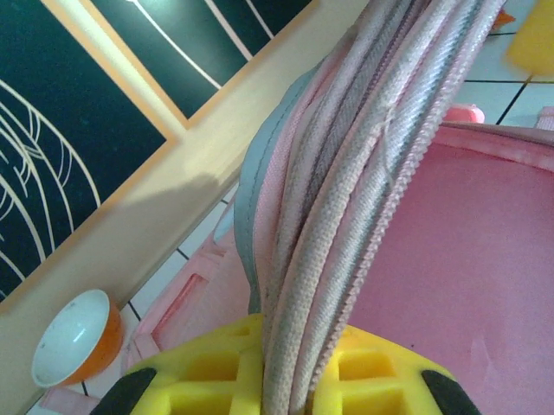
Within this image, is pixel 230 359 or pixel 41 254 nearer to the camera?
pixel 230 359

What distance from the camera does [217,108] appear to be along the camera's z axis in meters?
0.528

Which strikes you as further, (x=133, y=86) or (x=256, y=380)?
(x=133, y=86)

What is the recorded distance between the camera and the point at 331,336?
61mm

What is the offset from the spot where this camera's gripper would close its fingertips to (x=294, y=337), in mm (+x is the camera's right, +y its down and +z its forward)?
(2, -11, -31)

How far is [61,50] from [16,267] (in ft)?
0.887

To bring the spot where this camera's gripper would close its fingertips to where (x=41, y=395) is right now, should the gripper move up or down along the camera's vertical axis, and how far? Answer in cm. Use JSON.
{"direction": "down", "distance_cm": 21.7}

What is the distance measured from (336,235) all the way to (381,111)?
0.024 m

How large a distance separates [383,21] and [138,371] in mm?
88

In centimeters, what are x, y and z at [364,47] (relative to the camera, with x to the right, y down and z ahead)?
(2.0, -3.6, 7.6)

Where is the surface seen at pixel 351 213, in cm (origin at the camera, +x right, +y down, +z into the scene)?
(1.4, 0.1, 6.3)

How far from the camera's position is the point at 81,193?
0.447 metres

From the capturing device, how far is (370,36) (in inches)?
3.00

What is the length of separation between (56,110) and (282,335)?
0.454 m

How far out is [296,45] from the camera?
58.4 centimetres

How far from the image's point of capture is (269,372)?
0.210 ft

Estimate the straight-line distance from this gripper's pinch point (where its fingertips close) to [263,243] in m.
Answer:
0.025

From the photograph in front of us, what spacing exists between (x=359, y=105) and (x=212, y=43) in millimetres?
489

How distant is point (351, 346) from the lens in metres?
0.073

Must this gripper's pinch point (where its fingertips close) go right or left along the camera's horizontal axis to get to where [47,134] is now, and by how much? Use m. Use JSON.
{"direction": "left", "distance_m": 0.275}

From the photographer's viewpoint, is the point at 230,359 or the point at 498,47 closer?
the point at 230,359

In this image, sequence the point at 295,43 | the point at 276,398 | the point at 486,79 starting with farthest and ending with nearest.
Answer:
the point at 295,43
the point at 486,79
the point at 276,398

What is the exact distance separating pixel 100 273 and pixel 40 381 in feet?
0.480

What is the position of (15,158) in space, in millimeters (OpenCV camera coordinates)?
(-302, -59, 394)

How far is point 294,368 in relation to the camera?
6.2cm

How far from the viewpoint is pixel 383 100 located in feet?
0.208

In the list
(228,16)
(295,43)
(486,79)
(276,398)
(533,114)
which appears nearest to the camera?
(276,398)
